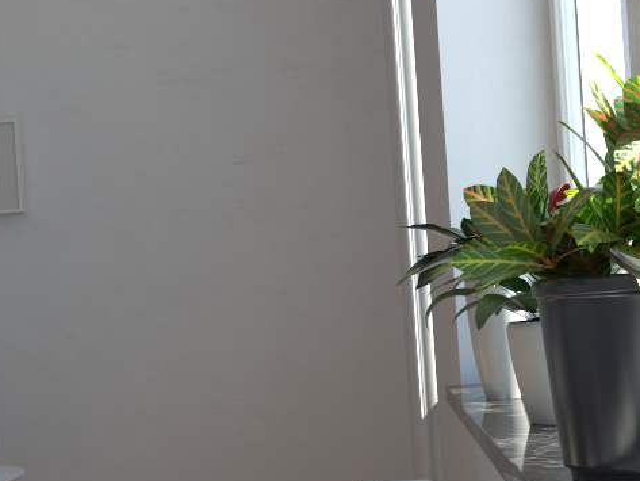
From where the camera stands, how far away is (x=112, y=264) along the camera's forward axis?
3531mm

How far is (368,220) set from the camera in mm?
3503

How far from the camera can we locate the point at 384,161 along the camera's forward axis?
3.51 metres

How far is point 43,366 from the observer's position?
3525mm

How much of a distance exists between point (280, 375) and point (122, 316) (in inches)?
19.6

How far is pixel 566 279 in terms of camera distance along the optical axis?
1.04m

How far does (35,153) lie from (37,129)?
0.24 feet

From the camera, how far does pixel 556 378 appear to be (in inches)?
42.2

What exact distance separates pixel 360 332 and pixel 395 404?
0.76 ft

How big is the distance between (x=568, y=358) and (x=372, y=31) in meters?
2.58

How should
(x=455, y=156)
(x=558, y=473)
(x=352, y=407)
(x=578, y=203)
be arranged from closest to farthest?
(x=578, y=203) → (x=558, y=473) → (x=455, y=156) → (x=352, y=407)

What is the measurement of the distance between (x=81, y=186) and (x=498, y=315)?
190 cm

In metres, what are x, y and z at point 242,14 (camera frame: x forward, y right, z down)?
(3.55, -0.23, -0.66)

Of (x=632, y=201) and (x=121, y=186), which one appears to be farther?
(x=121, y=186)

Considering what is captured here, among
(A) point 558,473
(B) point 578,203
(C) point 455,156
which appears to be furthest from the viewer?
(C) point 455,156

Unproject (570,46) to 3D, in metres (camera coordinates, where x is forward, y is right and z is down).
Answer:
(2.31, 0.48, -0.37)

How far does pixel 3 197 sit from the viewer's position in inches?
138

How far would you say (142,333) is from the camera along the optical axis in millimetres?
3515

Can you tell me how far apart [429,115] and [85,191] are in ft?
3.80

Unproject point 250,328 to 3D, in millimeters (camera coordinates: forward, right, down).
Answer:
(3503, -202, 258)

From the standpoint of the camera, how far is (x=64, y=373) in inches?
139

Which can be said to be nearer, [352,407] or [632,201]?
[632,201]
